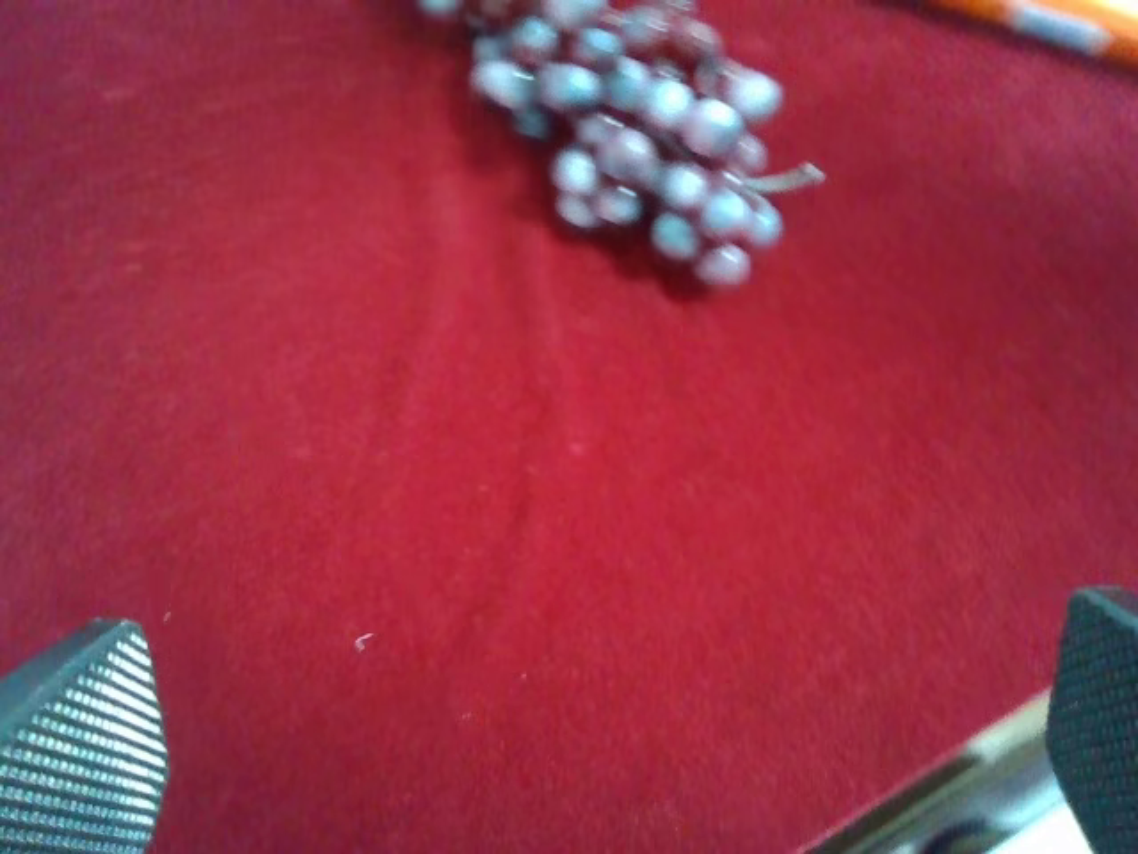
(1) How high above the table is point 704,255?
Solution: 0.021 metres.
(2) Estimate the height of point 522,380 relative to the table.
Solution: 0.000 metres.
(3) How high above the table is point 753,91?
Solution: 0.058 metres.
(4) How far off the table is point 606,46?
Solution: 0.052 metres.
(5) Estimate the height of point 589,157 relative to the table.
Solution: 0.034 metres.
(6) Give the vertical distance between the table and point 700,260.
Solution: 0.018 metres.
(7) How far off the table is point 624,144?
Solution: 0.045 metres.
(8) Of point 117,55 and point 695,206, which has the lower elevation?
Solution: Point 117,55.
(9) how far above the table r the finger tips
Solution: 0.250 metres.
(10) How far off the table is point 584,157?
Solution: 0.034 metres.
